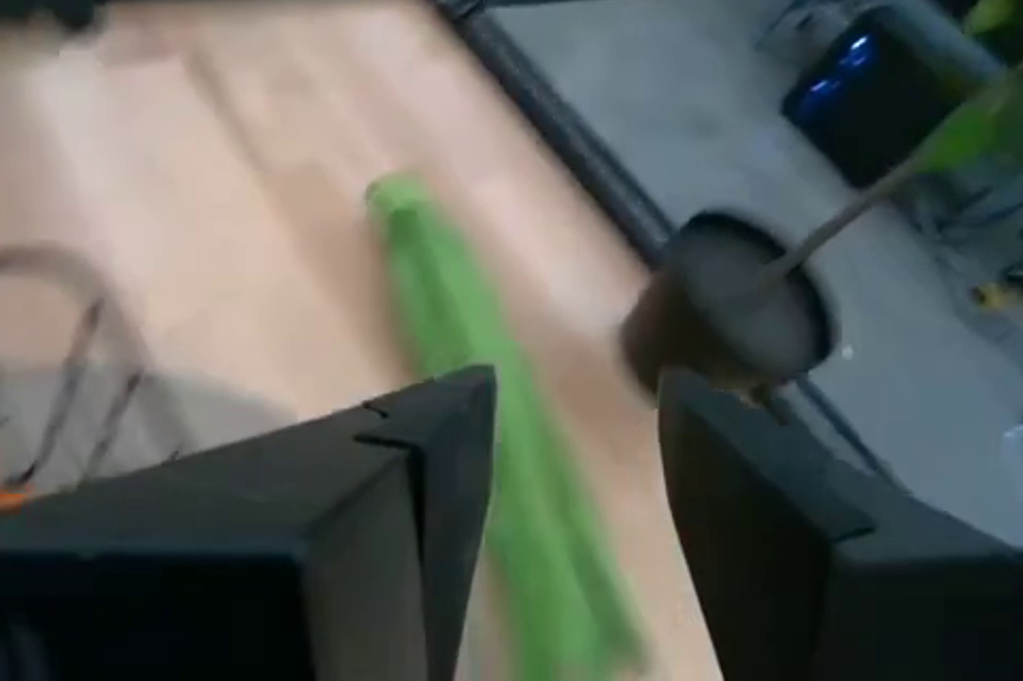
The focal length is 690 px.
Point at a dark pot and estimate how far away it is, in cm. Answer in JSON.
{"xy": [717, 333], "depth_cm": 41.2}
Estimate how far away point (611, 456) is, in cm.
43.4
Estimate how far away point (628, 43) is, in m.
2.920
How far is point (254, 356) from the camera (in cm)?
36.8
